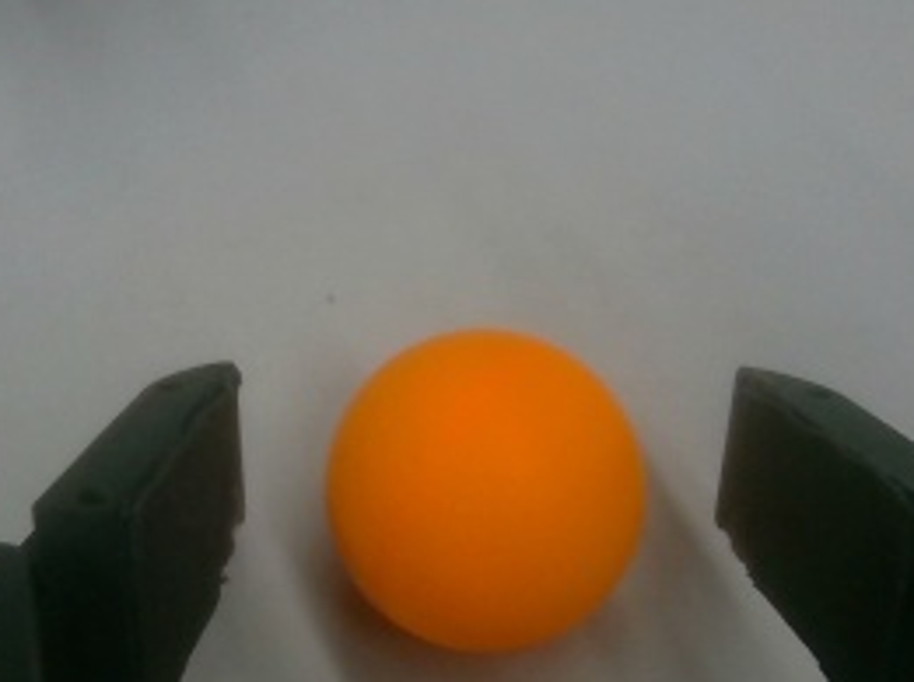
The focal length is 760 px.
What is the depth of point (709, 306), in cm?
13.6
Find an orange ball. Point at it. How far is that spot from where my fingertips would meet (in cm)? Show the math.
Where the fingertips would meet: pixel (472, 404), depth: about 11.2 cm
Orange ball: pixel (499, 498), depth: about 8.4 cm
Forward = object depth - fingertip depth = 8.4 - 11.2 = -2.8 cm
Right of the fingertips: about 0.1 cm
Down from the fingertips: about 0.9 cm
Straight-line distance = sqrt(forward^2 + right^2 + down^2) = sqrt((-2.8)^2 + 0.1^2 + 0.9^2) = 2.9 cm
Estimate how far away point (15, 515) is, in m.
0.122
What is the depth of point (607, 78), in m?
0.161
